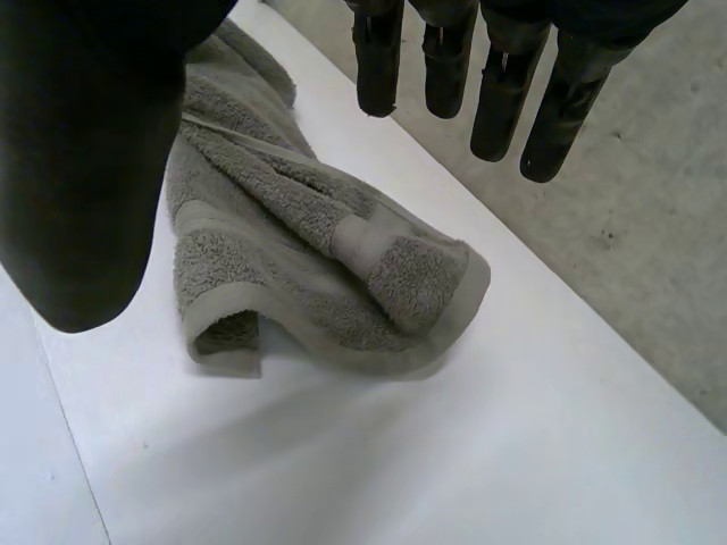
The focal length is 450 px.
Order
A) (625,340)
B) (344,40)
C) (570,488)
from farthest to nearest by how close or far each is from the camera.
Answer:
(344,40) > (625,340) > (570,488)

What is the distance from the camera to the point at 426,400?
308 mm

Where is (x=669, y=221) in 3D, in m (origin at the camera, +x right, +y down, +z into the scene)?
(0.342, -0.052, 0.488)

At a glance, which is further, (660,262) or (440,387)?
(660,262)

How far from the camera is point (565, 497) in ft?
0.968

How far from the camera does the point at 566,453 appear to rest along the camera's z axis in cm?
32.5

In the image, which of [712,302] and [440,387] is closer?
[440,387]

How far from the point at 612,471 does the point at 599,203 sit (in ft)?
1.052

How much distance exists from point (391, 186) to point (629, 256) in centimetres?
29.0

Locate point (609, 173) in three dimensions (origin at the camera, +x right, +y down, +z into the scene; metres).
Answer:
(0.293, -0.112, 0.521)

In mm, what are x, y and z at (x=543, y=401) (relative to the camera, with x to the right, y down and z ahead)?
(148, 107, 358)

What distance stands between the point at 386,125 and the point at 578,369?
0.435 m

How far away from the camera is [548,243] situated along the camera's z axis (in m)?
0.581

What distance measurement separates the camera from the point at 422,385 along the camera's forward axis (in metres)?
0.316

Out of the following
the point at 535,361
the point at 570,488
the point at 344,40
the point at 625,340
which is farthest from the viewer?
the point at 344,40

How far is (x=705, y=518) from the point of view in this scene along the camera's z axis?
345 mm

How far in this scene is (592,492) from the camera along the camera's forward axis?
0.307 metres

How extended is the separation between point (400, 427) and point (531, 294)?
27.7cm

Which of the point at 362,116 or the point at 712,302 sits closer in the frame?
the point at 712,302

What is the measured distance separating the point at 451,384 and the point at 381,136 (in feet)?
1.322

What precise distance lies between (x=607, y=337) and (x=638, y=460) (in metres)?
0.178

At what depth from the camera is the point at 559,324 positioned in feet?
1.559

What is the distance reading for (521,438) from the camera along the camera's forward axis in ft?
1.035
